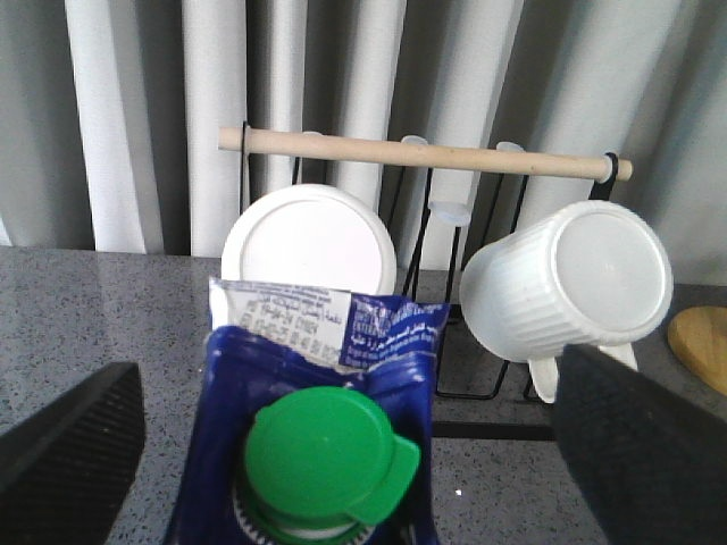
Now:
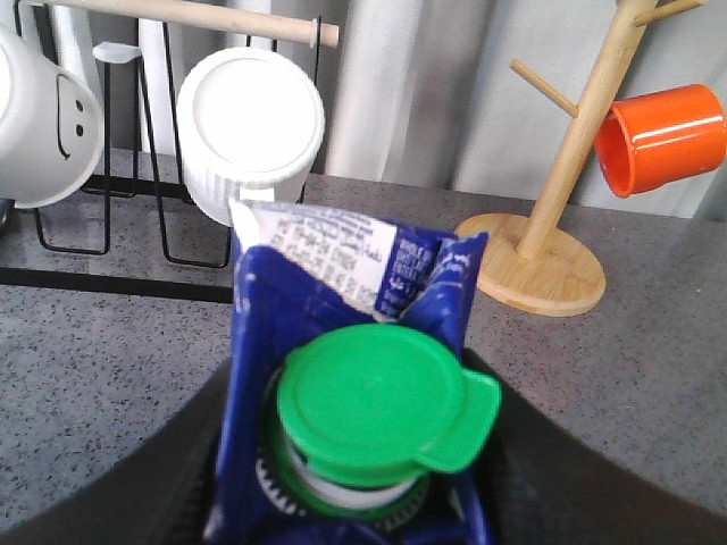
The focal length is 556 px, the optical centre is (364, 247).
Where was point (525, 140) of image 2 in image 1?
[708, 228]
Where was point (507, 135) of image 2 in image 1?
[689, 225]
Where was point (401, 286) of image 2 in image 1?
moved
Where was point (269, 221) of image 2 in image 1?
moved
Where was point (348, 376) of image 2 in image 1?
moved
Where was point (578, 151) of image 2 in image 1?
out of view
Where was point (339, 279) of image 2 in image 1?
moved
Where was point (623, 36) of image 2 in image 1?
out of view
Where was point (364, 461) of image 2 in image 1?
moved
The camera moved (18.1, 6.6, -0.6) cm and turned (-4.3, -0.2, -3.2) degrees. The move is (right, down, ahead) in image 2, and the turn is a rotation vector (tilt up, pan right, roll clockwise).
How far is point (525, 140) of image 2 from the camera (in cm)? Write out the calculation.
Match in image 1: (708, 228)
Lens distortion: small
Corrected for the turn = (708, 228) rotated by (4.3, 0.2, 3.2) degrees = (714, 205)
Parallax in x = 714 - 525 = 189 px
Pixels from centre = 714 - 364 = 350 px
Depth = (focal length × move right - pixels from centre × move ahead) / parallax = (556 × 18.1 - 350 × (-0.6)) / 189 = (10063.6 - (-210)) / 189 = 10273.6 / 189 = 54.4 cm
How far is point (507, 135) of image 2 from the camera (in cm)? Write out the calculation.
Match in image 1: (689, 225)
Lens distortion: small
Corrected for the turn = (689, 225) rotated by (4.3, 0.2, 3.2) degrees = (695, 201)
Parallax in x = 695 - 507 = 188 px
Pixels from centre = 695 - 364 = 331 px
Depth = (focal length × move right - pixels from centre × move ahead) / parallax = (556 × 18.1 - 331 × (-0.6)) / 188 = (10063.6 - (-198.6)) / 188 = 10262.2 / 188 = 54.6 cm
